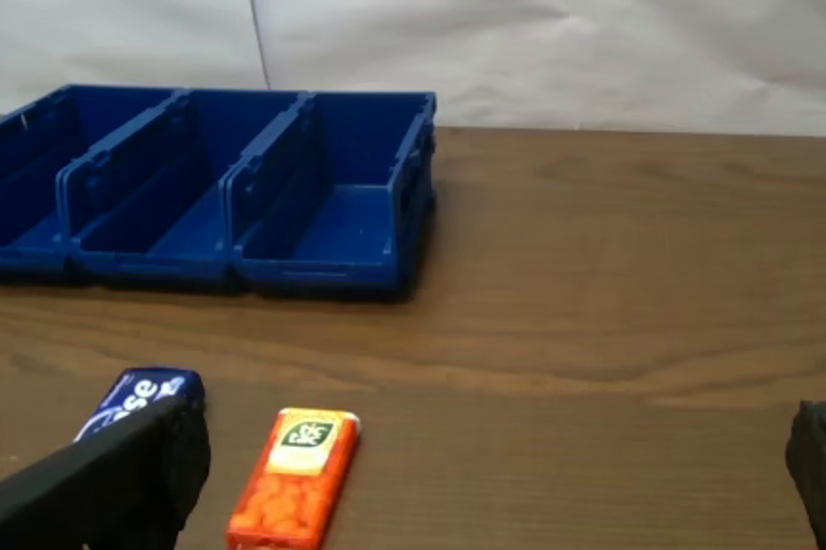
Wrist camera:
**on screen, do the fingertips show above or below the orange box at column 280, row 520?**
Above.

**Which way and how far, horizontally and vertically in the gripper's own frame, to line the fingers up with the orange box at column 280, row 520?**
9.0cm left, 15.0cm down.

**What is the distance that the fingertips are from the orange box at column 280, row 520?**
19.3cm.

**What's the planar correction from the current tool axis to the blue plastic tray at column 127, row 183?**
24.9cm left, 10.1cm down.

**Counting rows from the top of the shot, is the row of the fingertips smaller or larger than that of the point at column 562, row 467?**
Smaller.

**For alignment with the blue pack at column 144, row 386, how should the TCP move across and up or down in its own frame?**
17.5cm left, 14.1cm down.

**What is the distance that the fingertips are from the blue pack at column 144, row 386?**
26.7cm.

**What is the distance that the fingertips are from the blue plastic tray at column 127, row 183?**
39.2cm.

